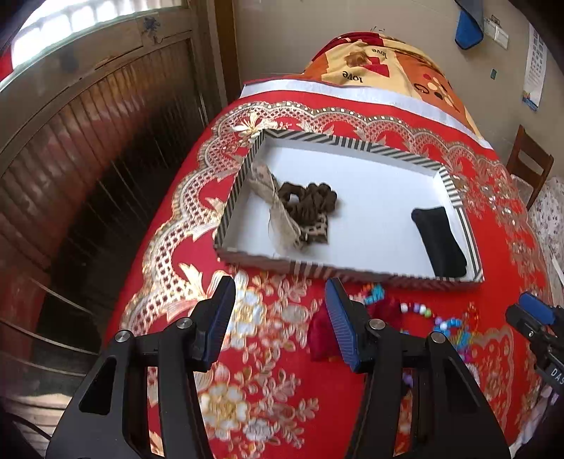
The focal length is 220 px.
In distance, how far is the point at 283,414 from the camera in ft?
0.49

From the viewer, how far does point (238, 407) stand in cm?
15.3

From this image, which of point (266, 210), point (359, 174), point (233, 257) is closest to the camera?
point (233, 257)

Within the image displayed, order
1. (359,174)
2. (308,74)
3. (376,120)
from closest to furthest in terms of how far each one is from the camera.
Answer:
(359,174) → (376,120) → (308,74)

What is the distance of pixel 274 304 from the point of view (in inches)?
8.37

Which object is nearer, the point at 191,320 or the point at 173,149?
the point at 191,320

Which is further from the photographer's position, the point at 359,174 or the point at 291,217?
the point at 359,174

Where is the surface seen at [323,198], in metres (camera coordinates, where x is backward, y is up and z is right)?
(-0.266, 0.041, 0.056)

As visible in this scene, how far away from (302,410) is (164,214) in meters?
0.29

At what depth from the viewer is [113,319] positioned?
0.634 feet

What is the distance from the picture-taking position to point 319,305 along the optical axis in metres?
0.21

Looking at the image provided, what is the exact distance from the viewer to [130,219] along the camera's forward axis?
0.36 meters

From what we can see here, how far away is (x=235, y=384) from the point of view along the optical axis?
16.7 centimetres

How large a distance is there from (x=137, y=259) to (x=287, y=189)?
21.4 centimetres

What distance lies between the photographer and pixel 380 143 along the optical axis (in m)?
0.37

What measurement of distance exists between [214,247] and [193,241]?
0.06m

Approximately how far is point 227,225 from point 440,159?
1.471ft

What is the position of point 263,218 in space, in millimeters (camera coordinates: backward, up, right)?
(-269, 16, -19)

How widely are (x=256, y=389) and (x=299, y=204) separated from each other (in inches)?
7.85

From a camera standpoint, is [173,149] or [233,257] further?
[173,149]

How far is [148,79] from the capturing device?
30.8cm

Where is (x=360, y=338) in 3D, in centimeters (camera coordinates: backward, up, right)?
(-7.1, -4.0, 3.1)

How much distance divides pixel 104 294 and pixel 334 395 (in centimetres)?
39.4
